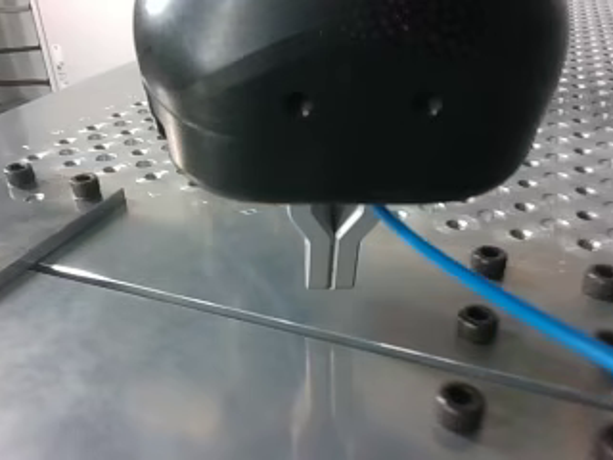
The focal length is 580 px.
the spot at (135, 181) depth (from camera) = 23.0 centimeters.
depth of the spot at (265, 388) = 13.0 centimeters.
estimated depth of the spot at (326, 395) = 12.8 centimeters.
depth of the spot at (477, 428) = 12.0 centimeters.
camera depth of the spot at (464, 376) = 13.4 centimeters.
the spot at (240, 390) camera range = 13.0 centimeters.
